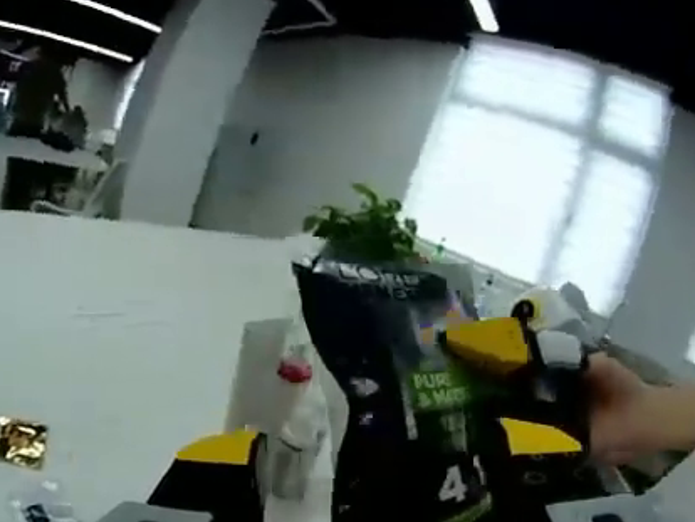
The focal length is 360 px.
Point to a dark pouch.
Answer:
(400, 432)

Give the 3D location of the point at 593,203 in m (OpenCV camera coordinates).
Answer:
(1.686, -0.401, 2.004)

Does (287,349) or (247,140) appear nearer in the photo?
(287,349)

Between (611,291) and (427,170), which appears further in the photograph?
(427,170)

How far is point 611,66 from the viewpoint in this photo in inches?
73.41

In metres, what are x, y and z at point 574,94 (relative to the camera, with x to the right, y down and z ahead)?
(1.679, -1.261, 2.049)

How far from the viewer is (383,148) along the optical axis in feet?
9.174

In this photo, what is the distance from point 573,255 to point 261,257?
2.028 meters

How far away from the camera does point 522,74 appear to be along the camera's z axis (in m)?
2.257

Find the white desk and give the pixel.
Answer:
(47, 314)

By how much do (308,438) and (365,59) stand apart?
3.339m

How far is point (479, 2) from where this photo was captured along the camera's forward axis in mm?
1796

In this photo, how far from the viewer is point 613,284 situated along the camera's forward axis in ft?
6.271

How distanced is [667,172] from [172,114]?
3.804 m

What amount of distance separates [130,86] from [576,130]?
6.285 metres

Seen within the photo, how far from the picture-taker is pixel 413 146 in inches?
105.35

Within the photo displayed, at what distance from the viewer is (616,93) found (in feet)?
6.113

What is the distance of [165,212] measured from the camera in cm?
284.0

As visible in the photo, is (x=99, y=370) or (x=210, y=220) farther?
(x=210, y=220)
